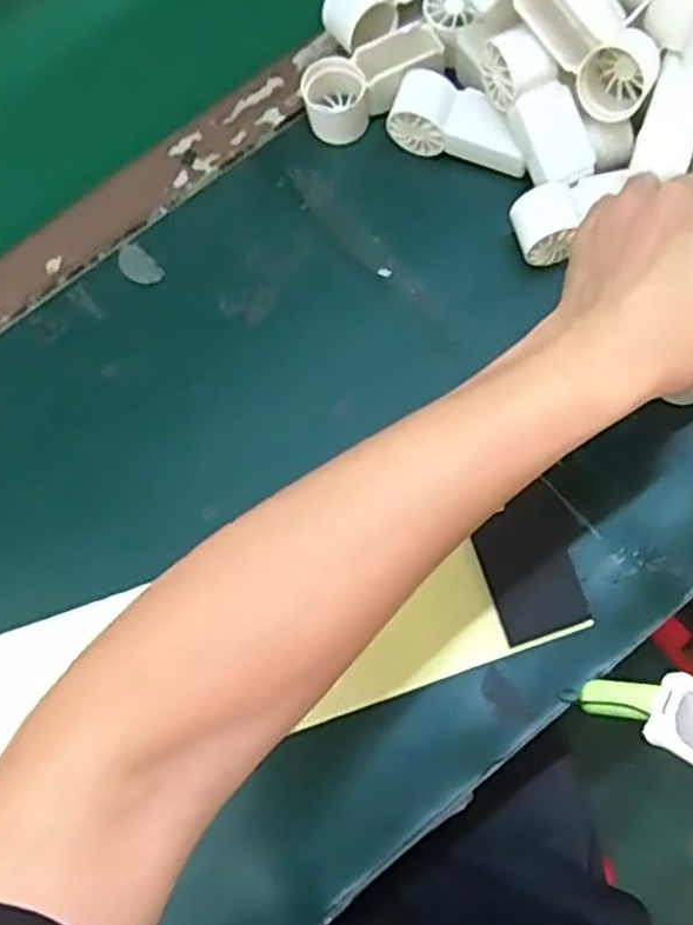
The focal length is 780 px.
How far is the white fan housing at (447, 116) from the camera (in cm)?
49.4
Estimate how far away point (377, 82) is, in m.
0.48
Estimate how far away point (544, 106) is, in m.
0.45
